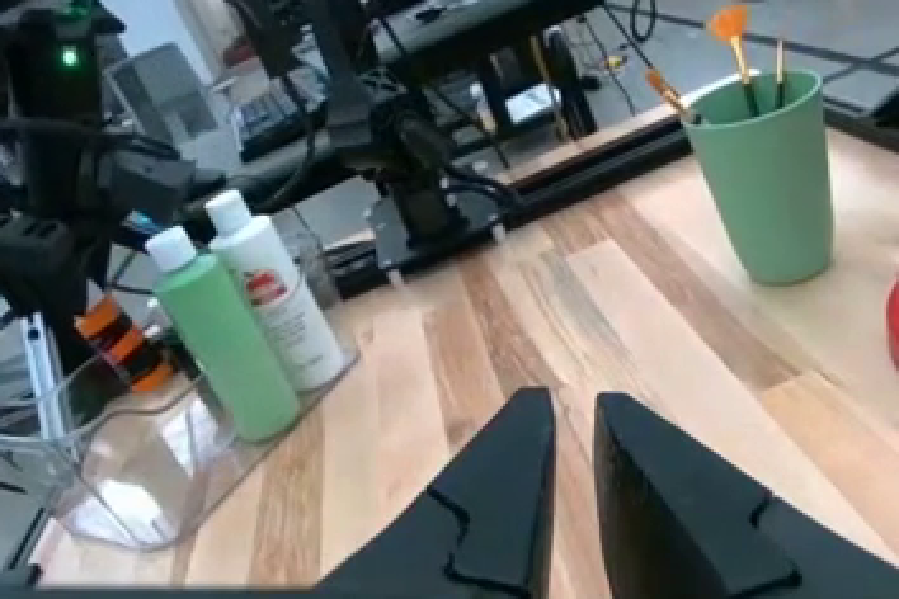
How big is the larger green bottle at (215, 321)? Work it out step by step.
True size ~ 16.7 cm
Edge pixels: (162, 231), (281, 433)
Apparent size = sqrt((281 - 162)**2 + (433 - 231)**2) = 234 px
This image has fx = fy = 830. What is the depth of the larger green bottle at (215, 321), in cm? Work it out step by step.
Distance = focal length * true size / apparent size = 830 * 16.7 / 234 = 59.2 cm
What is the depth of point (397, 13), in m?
1.415
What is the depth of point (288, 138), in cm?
124.7
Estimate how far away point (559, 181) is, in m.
0.833
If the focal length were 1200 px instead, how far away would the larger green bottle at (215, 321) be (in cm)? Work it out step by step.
Distance = focal length * true size / apparent size = 1200 * 16.7 / 234 = 85.6 cm
